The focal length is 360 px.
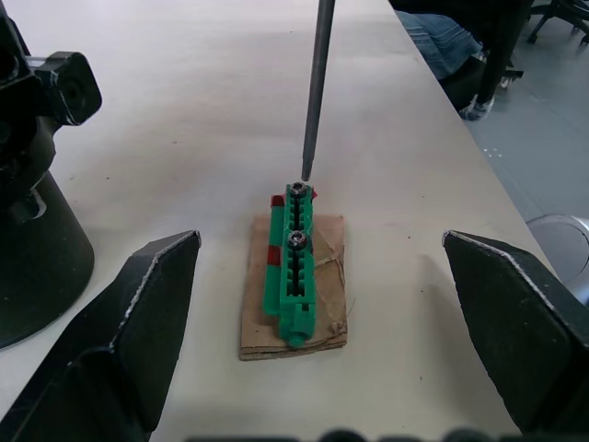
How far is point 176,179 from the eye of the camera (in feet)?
0.465

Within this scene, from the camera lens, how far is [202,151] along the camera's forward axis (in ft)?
0.510

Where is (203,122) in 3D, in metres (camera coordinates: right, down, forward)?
(-0.043, -0.047, 0.174)

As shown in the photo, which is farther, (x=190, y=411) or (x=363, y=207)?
(x=363, y=207)

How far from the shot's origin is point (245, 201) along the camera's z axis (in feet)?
0.432

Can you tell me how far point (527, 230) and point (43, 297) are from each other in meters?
0.146

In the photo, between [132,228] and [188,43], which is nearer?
[132,228]

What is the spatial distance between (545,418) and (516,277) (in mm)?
24

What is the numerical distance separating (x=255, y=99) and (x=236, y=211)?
86 mm

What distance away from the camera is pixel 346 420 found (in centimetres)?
7.9

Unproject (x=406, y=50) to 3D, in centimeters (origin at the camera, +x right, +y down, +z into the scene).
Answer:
(7.3, -11.0, 23.2)

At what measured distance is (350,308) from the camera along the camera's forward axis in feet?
0.325

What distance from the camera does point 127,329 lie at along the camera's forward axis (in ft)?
0.195

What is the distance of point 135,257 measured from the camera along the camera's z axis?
7.8 centimetres

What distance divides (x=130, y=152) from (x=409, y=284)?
126mm

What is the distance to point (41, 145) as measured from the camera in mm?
76

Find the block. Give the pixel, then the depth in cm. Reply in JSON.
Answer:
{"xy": [294, 277], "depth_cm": 9.5}

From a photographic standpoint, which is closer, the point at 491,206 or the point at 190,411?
the point at 190,411
